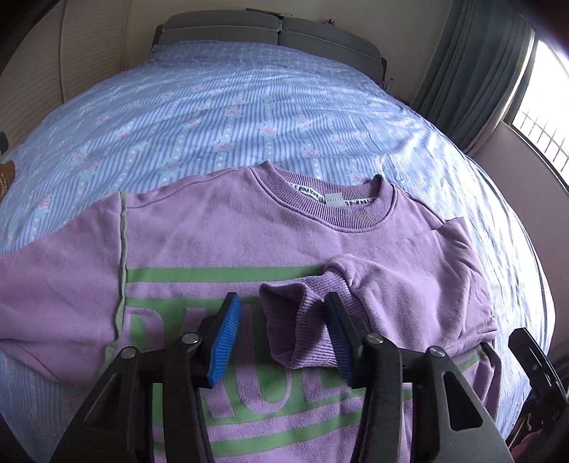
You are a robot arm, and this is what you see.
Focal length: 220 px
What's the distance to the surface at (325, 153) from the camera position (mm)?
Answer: The depth is 258 millimetres.
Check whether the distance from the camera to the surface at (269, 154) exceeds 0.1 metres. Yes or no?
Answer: Yes.
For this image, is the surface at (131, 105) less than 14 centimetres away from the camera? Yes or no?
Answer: No.
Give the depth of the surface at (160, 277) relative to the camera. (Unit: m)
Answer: Roughly 0.125 metres.
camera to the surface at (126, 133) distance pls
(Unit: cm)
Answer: Maybe 21.3 centimetres.
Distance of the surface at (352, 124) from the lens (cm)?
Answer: Roughly 33.7 centimetres from the viewpoint.
